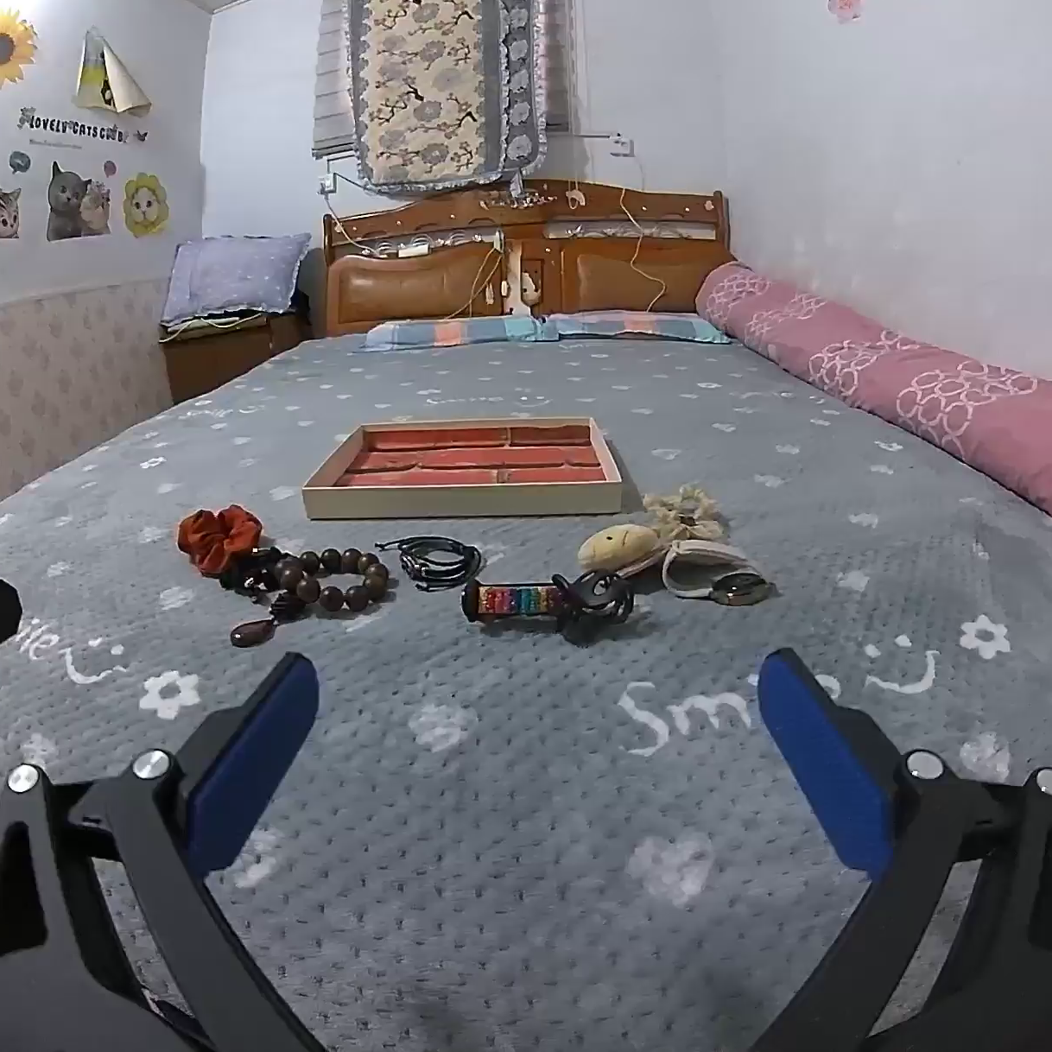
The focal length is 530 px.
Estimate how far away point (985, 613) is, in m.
0.307
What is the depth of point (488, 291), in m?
2.070
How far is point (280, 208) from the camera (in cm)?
205.0
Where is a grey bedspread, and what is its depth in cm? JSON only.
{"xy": [516, 839], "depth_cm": 20.7}
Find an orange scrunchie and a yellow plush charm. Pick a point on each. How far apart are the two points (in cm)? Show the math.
Orange scrunchie: pixel (210, 539), depth ~ 43.0 cm
Yellow plush charm: pixel (622, 547), depth ~ 39.3 cm
Offset across the image ~ 36.9 cm
Depth offset = 43.0 - 39.3 = 3.7 cm
Straight-line distance = sqrt(offset across the image**2 + depth offset**2) = sqrt(36.9**2 + 3.7**2) = 37.1 cm
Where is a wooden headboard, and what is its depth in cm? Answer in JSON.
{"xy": [454, 254], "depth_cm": 206.6}
